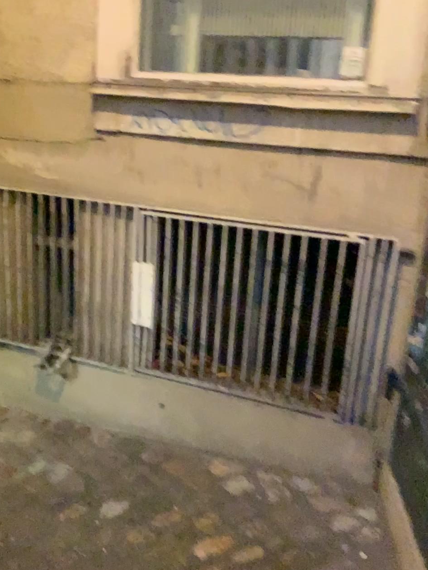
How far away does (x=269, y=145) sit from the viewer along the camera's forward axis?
7.19 feet

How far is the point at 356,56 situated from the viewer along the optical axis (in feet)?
6.80

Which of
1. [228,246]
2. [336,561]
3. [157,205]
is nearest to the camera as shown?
[336,561]

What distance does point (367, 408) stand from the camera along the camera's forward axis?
2234 millimetres

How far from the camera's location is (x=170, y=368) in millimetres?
2552

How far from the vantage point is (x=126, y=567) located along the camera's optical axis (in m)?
1.91

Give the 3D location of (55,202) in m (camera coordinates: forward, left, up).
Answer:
(2.59, 0.57, 0.30)

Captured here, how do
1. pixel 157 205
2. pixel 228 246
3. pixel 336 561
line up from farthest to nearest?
pixel 228 246 → pixel 157 205 → pixel 336 561

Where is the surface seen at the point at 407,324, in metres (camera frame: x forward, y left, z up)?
(1.98, -0.52, -0.11)

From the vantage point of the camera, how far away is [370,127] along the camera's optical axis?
2058 millimetres

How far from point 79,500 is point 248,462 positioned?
0.58m

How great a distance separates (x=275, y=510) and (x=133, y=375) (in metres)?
0.73

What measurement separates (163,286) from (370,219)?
80 centimetres

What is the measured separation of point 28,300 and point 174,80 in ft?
3.41

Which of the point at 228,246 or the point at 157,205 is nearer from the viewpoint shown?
the point at 157,205

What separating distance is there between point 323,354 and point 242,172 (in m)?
0.64

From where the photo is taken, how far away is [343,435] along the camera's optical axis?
2.28m

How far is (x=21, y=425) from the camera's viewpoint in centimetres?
272

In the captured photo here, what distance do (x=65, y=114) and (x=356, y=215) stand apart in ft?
3.47

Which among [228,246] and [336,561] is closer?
[336,561]

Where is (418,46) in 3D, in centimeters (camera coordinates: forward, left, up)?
(196, -53, 62)

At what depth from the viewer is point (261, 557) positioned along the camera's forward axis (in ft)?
6.42
